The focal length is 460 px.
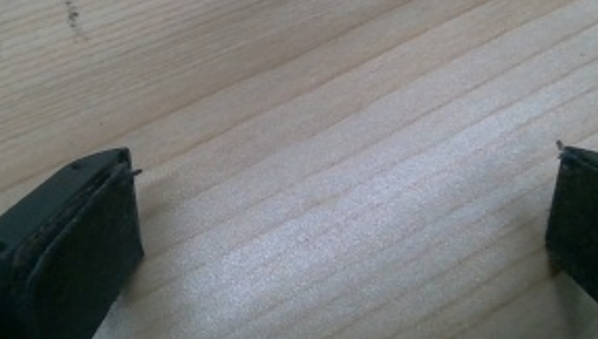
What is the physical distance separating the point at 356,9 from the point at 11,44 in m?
0.093

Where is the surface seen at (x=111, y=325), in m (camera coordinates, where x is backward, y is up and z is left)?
(-0.093, -0.031, 0.038)

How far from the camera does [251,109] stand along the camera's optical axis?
0.110 meters

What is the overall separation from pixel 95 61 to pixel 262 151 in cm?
5.1

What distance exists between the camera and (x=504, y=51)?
117 millimetres

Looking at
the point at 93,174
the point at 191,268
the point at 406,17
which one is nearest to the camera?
the point at 93,174

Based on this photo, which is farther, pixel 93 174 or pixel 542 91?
pixel 542 91

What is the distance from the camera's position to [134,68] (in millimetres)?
115

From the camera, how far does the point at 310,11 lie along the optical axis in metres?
0.121

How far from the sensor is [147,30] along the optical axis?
0.119 meters

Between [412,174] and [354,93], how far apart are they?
0.081 ft

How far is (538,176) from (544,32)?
1.65 inches

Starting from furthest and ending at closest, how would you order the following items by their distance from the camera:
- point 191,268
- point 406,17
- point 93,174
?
1. point 406,17
2. point 191,268
3. point 93,174

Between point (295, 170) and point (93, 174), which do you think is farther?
point (295, 170)

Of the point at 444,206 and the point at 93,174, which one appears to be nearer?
the point at 93,174

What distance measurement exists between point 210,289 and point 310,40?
0.218 feet

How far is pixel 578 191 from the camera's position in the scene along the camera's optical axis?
3.16 inches

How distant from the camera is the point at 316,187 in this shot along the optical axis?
103 mm

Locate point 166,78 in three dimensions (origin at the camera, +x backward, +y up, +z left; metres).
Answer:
(-0.114, 0.023, 0.034)

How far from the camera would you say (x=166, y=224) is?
10.0 cm

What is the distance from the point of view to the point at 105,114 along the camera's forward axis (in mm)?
110

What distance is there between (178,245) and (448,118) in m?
0.069

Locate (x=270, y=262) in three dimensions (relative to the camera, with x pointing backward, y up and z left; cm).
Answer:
(-9.7, -2.0, 0.6)
